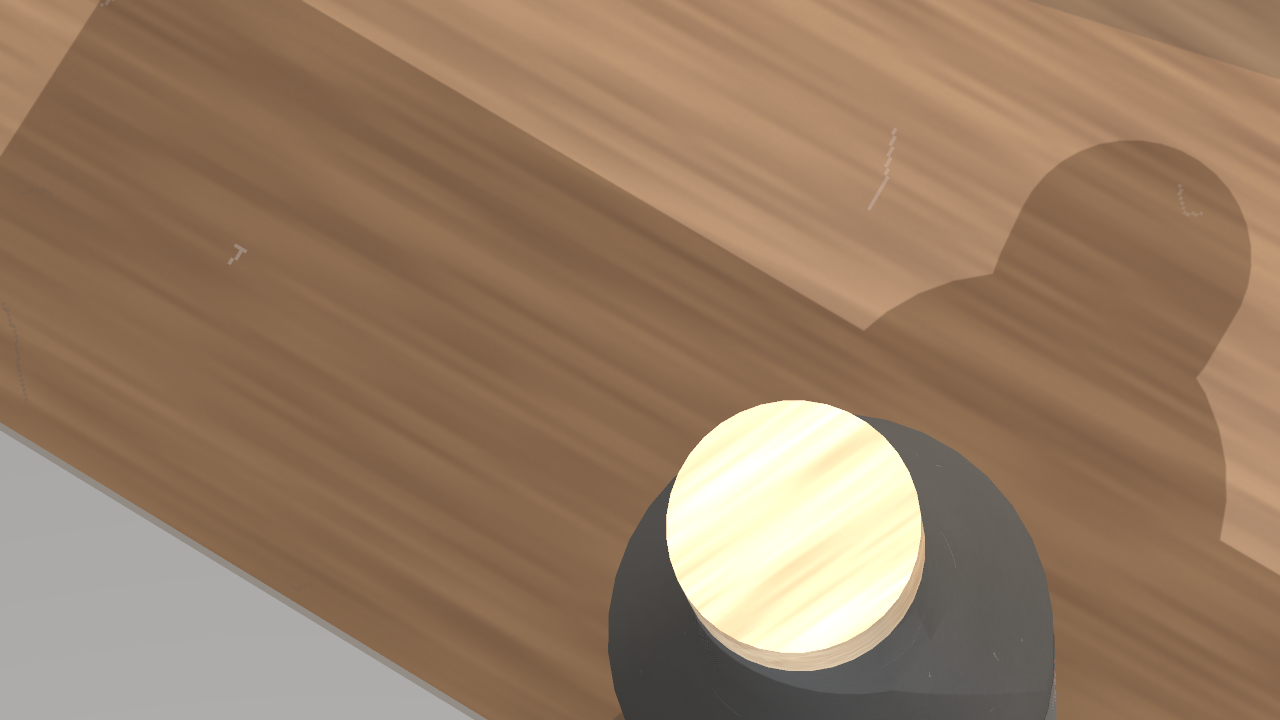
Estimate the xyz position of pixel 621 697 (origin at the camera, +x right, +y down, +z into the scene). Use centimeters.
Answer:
(-0.2, 4.5, 71.5)

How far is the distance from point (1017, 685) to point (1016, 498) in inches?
6.11

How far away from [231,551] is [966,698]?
0.676ft

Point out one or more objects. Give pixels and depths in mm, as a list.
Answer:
- bottle [830, 582]: 624 mm

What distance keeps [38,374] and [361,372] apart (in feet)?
0.175

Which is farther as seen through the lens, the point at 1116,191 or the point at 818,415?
the point at 1116,191

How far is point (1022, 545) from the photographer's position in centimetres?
71.1

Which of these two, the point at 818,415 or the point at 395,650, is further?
the point at 395,650

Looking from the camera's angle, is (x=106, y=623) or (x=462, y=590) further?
(x=462, y=590)

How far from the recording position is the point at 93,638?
0.587 meters

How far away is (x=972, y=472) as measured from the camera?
71.5 cm

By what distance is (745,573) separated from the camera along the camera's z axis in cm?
62.5

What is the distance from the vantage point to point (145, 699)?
1.919 ft

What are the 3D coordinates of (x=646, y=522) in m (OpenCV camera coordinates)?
(0.001, 0.022, 0.717)

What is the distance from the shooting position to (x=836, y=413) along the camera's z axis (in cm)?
62.7

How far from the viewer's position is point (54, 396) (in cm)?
87.3

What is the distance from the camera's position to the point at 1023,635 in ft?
2.308

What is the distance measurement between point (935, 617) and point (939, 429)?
18.9cm
